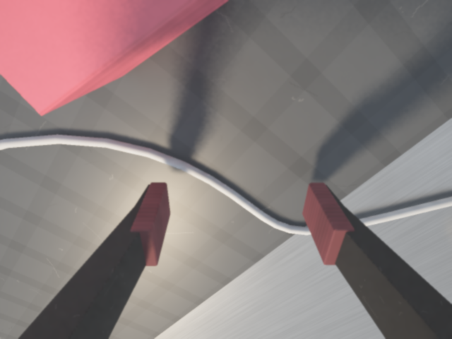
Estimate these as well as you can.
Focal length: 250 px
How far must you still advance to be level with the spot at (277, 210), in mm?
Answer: 15 mm
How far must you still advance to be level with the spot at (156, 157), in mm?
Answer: 14 mm
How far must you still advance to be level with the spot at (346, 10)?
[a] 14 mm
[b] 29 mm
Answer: a
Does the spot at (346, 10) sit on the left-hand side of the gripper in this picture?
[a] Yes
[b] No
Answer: b
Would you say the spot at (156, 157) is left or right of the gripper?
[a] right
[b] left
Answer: b
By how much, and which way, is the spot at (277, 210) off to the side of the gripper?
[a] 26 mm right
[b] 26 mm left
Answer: a
